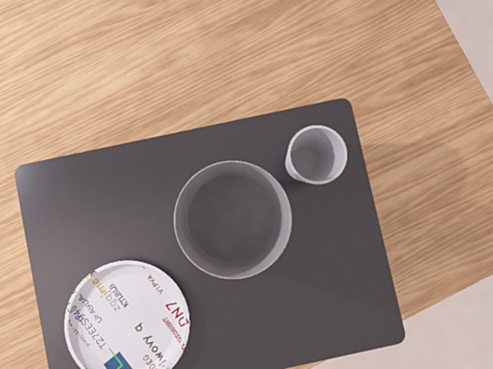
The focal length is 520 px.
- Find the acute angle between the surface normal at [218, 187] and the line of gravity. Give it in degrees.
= 0
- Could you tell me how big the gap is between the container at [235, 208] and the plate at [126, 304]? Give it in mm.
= 52
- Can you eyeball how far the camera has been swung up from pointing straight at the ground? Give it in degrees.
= 4
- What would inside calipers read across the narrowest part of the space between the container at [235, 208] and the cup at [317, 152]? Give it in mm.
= 29
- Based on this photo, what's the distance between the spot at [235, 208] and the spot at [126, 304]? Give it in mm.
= 187
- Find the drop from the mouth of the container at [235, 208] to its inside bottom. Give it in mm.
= 166
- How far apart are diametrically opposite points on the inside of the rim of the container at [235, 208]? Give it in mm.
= 114
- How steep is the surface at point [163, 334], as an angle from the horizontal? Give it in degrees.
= 0
